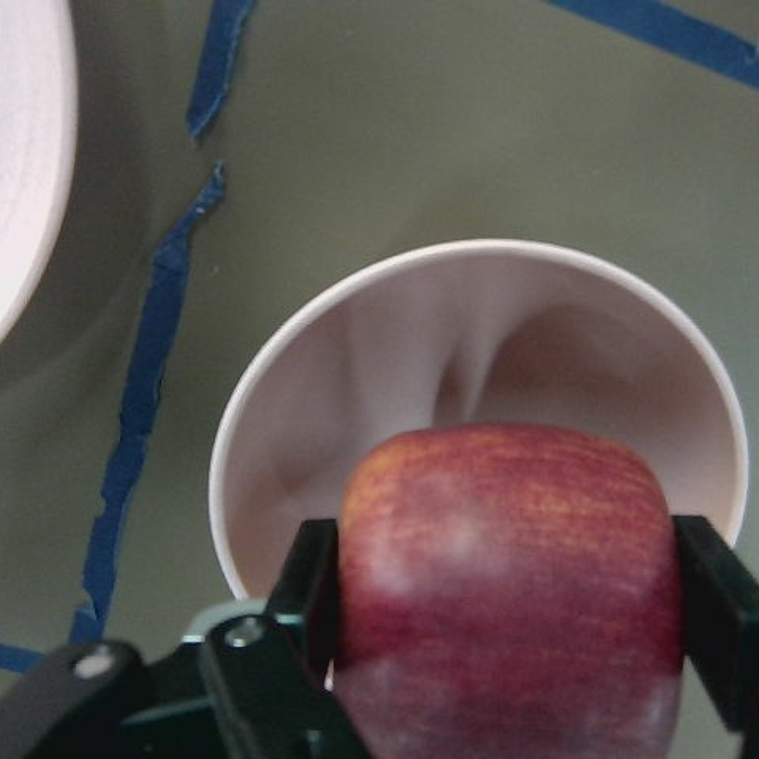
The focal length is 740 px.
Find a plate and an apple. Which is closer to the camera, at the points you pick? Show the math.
Plate: pixel (2, 54), depth ≈ 16.4 cm
Apple: pixel (511, 592), depth ≈ 12.7 cm
Compare the depths: 12.7 < 16.4
Answer: apple
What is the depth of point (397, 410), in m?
0.213
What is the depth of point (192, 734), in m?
0.099
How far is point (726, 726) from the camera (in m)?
0.118
